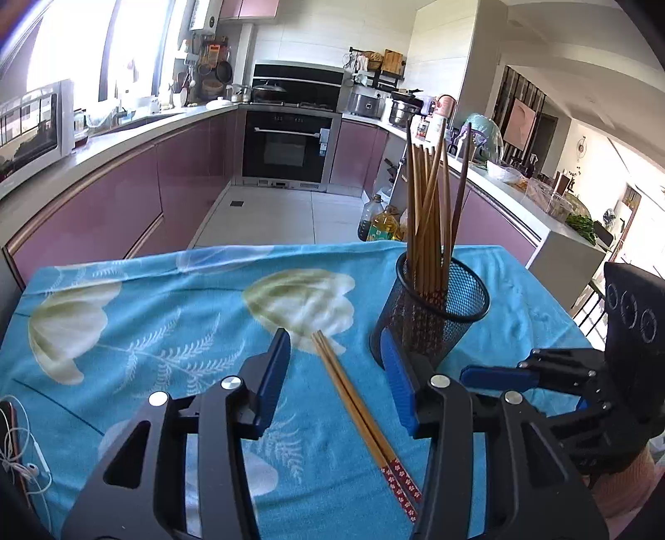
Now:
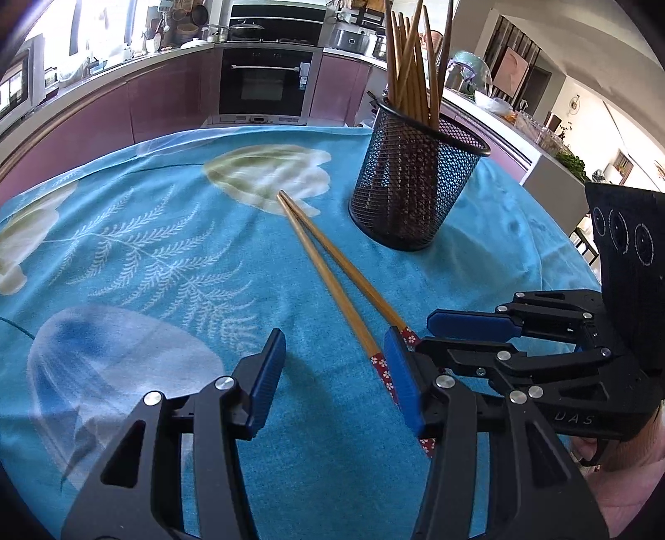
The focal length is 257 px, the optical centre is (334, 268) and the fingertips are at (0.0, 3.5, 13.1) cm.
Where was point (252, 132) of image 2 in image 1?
[283, 255]
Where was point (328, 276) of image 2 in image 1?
[352, 410]
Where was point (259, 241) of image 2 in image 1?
[298, 380]
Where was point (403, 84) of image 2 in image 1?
[421, 241]
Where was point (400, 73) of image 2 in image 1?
[418, 228]
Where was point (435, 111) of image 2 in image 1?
[446, 271]
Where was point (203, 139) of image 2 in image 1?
[239, 261]
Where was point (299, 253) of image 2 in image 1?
[330, 390]
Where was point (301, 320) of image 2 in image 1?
[332, 444]
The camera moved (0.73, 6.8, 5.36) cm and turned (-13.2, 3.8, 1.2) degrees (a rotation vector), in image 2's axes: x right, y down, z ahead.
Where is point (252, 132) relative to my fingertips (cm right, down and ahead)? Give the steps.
In image 1: (283, 255)
Lens distortion: too large to triangulate
Depth by eye ≈ 25.4 cm
Right of the camera ≈ -9.5 cm
Down from the camera ≈ -15.7 cm
Offset = (right, down, depth) - fingertips = (-9.5, -15.7, 25.4) - (0.0, 3.5, 13.1) = (-9.5, -19.2, 12.3) cm
Between the fingers? no
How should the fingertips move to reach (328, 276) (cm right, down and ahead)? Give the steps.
In image 1: (352, 410)
Lens distortion: too large to triangulate
Depth by eye ≈ 16.3 cm
Right of the camera = (x - centre x) · depth / focal length = (328 - 334) · 16.3 / 257 = -0.4 cm
Down from the camera = (y - centre y) · depth / focal length = (276 - 268) · 16.3 / 257 = 0.5 cm
Offset = (right, down, depth) - fingertips = (-0.4, 0.5, 16.3) - (0.0, 3.5, 13.1) = (-0.4, -3.0, 3.2) cm
Between the fingers? no
